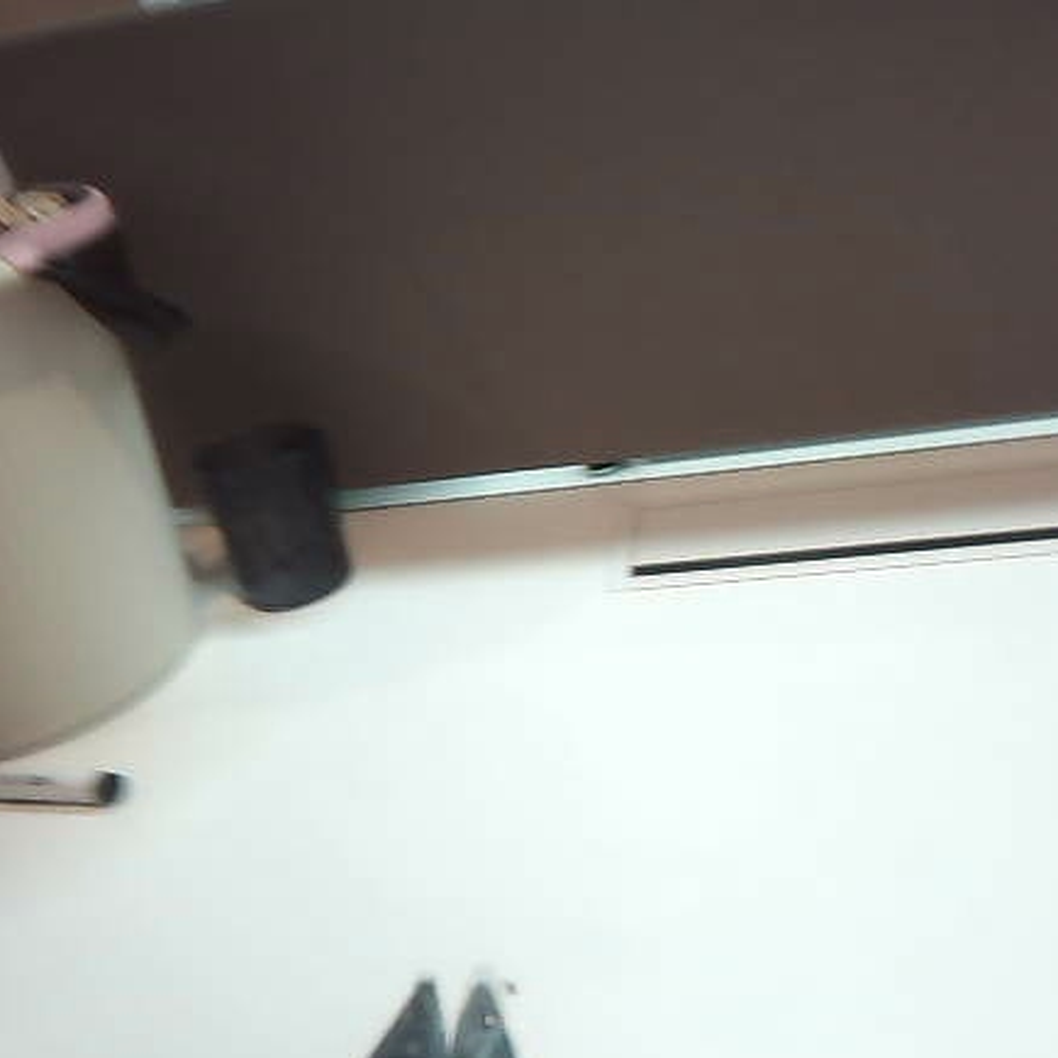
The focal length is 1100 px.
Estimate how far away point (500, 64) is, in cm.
63.5
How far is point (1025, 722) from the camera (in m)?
0.493
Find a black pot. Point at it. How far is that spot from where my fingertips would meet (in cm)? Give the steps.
Where the fingertips would meet: pixel (456, 1031), depth ≈ 9.5 cm
Black pot: pixel (276, 513), depth ≈ 67.2 cm
Forward = object depth - fingertip depth = 67.2 - 9.5 = 57.7 cm
Right of the fingertips ≈ -16.5 cm
Down from the fingertips ≈ -8.3 cm
Straight-line distance = √(forward² + right² + down²) = √(57.7² + (-16.5)² + (-8.3)²) = 60.6 cm
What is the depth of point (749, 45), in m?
0.618
